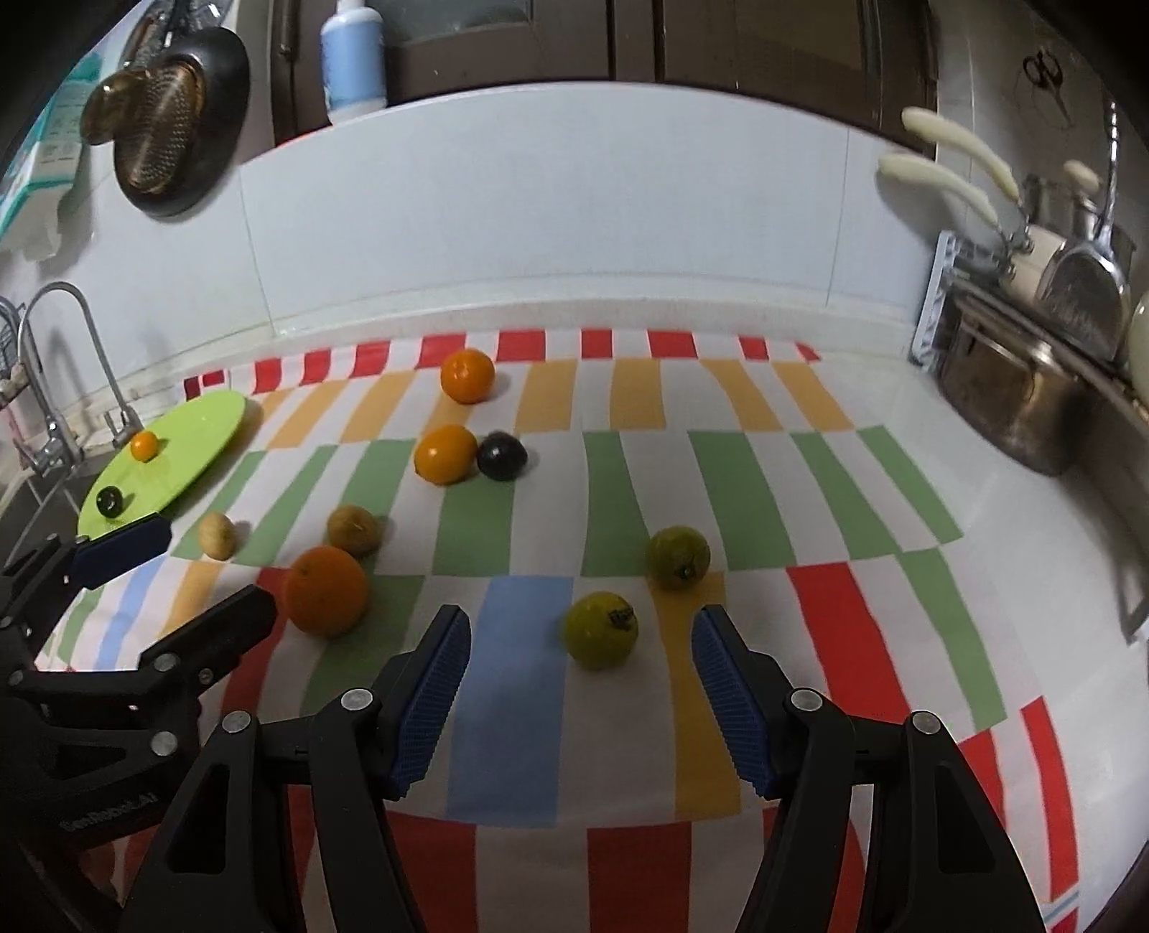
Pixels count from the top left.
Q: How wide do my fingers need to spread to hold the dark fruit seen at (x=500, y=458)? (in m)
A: approximately 0.027 m
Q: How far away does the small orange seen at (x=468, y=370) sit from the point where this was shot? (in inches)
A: approximately 11.7 in
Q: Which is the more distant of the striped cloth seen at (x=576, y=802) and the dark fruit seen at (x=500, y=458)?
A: the dark fruit
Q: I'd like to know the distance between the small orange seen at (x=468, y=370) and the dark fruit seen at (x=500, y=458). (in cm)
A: approximately 9.6 cm
